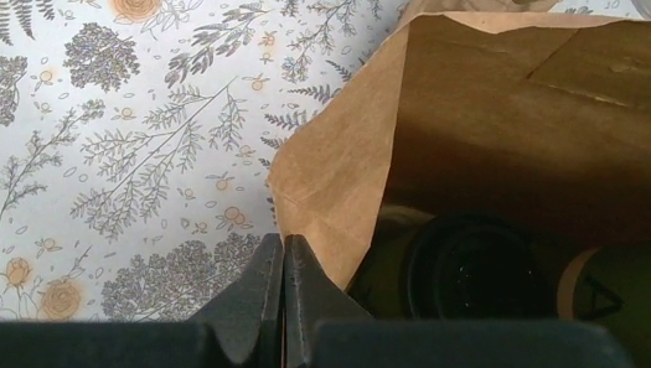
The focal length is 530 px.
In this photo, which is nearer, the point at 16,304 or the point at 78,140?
the point at 16,304

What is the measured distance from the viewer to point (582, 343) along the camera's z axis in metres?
0.034

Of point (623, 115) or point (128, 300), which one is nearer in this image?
point (623, 115)

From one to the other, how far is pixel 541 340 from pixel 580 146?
20.4 centimetres

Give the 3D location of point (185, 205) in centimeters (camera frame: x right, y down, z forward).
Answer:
(-11.0, 1.6, 41.3)

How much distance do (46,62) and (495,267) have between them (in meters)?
0.371

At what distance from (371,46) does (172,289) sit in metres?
0.260

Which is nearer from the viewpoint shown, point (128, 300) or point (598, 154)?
point (598, 154)

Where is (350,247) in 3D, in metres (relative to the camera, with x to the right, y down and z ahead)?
(0.008, 0.020, 0.174)

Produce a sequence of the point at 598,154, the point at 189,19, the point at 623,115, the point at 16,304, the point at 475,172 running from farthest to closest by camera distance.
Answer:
1. the point at 189,19
2. the point at 16,304
3. the point at 475,172
4. the point at 598,154
5. the point at 623,115

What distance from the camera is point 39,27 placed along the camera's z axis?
1.382 feet

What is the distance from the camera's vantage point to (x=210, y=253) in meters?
0.409

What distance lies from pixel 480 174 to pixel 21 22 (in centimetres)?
38.5

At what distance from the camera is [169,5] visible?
442 millimetres

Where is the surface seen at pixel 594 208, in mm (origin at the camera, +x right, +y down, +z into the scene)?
(131, 12, 267)

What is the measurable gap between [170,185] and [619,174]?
0.307 meters

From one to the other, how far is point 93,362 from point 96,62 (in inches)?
17.42

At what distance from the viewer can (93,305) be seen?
0.389 metres

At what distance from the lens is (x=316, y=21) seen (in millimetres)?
459

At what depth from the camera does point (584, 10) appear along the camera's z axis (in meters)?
0.500

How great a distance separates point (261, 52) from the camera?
0.446m

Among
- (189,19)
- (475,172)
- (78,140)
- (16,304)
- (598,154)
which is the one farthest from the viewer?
(189,19)

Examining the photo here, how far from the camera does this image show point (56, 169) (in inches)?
15.85
